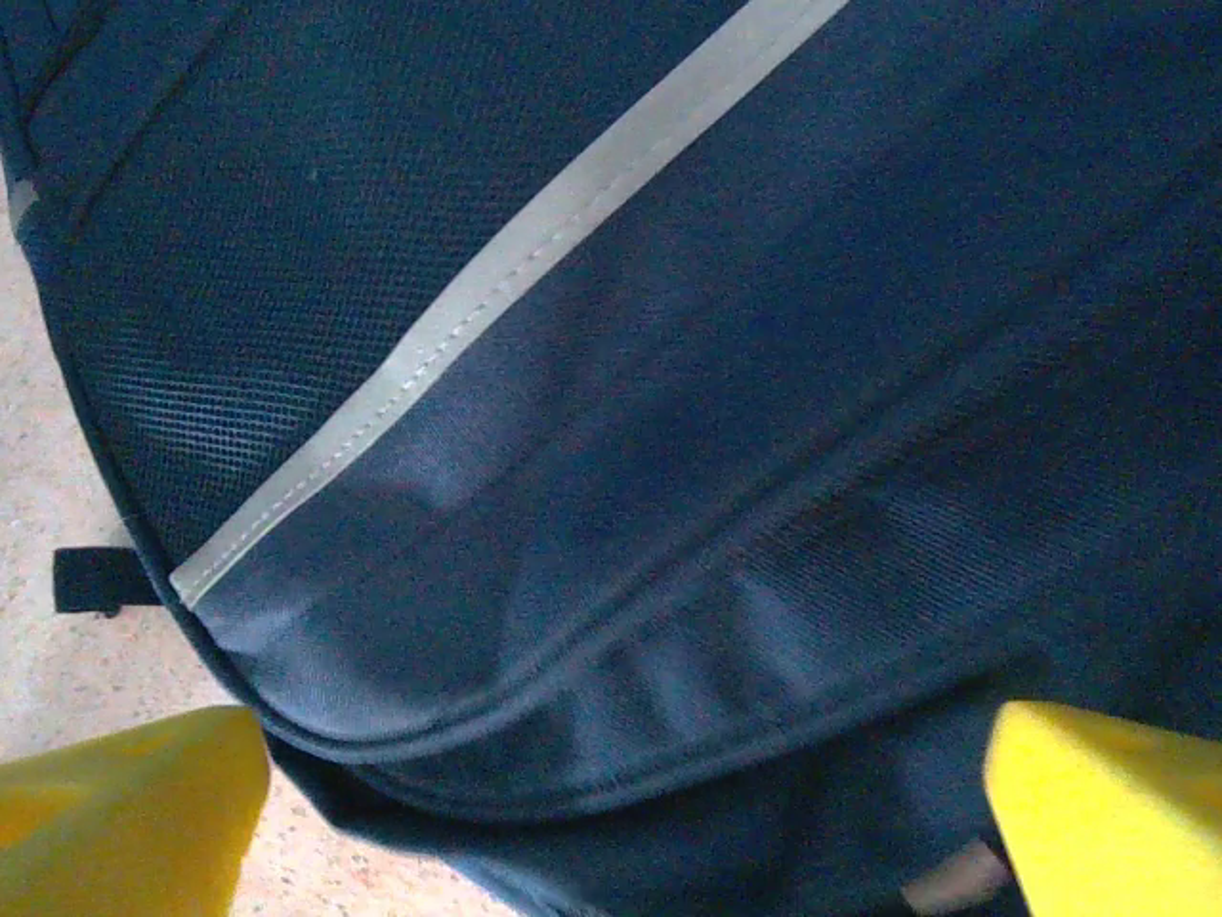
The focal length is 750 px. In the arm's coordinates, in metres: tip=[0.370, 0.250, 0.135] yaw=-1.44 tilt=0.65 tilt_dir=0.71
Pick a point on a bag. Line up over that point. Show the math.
Bag: pixel (537, 323)
Where the gripper would land: (722, 673)
Error right in the image: about -0.029 m
Error up in the image: about 0.063 m
Image right, in the arm's axes = (cos(yaw), sin(yaw)) = (cos(-1.44), sin(-1.44)) = (0.130, -0.991)
Image up, in the arm's axes = (-sin(yaw), cos(yaw)) = (0.991, 0.130)
Move = error right * image right + error up * image up = -0.029 * (0.130, -0.991) + 0.063 * (0.991, 0.130) = (0.059, 0.037) m
Target = tip + move = (0.370, 0.250) + (0.059, 0.037) = (0.429, 0.287) m
Distance to move = sqrt(0.059^2 + 0.037^2) = 0.070 m
Lined up already (within 0.02 m)? 0.070 >= 0.02, so no
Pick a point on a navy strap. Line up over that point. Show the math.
Navy strap: pixel (104, 581)
Where the gripper would land: (722, 673)
Error right in the image: about -0.277 m
Error up in the image: about 0.004 m
Image right, in the arm's axes = (cos(yaw), sin(yaw)) = (cos(-1.44), sin(-1.44)) = (0.130, -0.991)
Image up, in the arm's axes = (-sin(yaw), cos(yaw)) = (0.991, 0.130)
Move = error right * image right + error up * image up = -0.277 * (0.130, -0.991) + 0.004 * (0.991, 0.130) = (-0.032, 0.275) m
Target = tip + move = (0.370, 0.250) + (-0.032, 0.275) = (0.338, 0.525) m
Distance to move = sqrt((-0.032)^2 + 0.275^2) = 0.277 m
Lined up already (within 0.02 m)? 0.277 >= 0.02, so no
